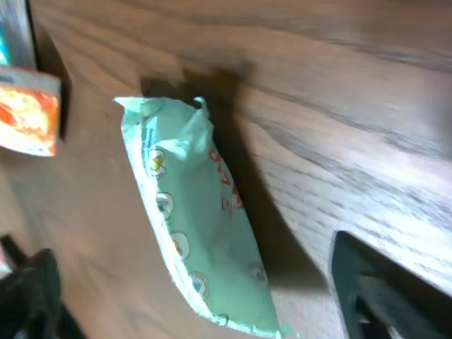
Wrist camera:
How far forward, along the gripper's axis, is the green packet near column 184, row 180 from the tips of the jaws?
0.060m
